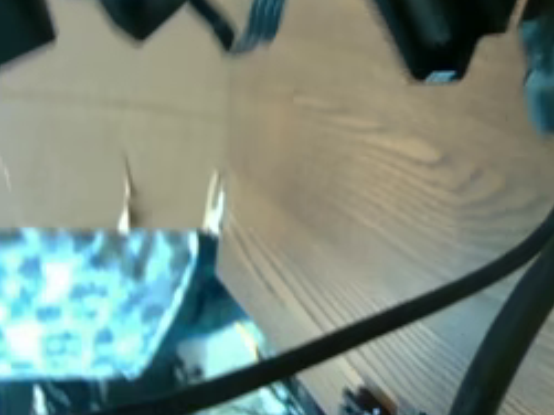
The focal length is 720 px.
[request] How much is the distance from the spot at pixel column 365, row 36 to the spot at pixel column 413, row 268?
a) 20 cm
b) 44 cm
[reply] a
[request] Guess how far the spot at pixel column 365, row 36 is from the lens.
a) 29 cm
b) 14 cm
c) 58 cm
[reply] c
[request] Which is more close to camera, the spot at pixel column 146, row 217 or the spot at pixel column 413, row 268?
a) the spot at pixel column 146, row 217
b) the spot at pixel column 413, row 268
[reply] b
